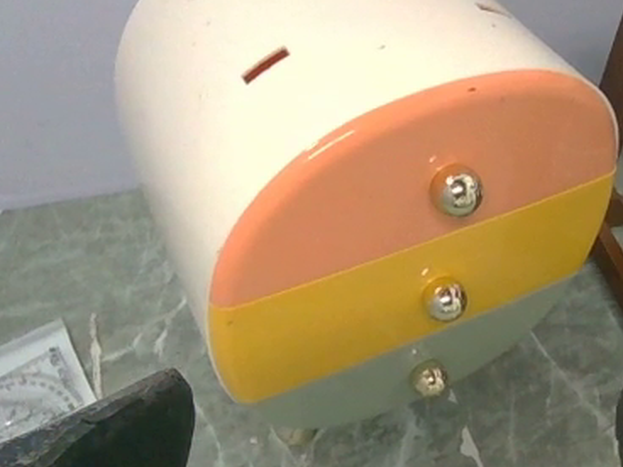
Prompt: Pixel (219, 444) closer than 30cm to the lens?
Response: No.

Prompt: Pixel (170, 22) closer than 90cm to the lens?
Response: Yes.

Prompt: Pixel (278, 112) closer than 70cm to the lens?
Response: Yes.

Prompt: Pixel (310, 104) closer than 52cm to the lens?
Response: Yes.

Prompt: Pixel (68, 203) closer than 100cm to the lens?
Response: Yes.

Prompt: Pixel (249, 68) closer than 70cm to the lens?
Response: Yes.

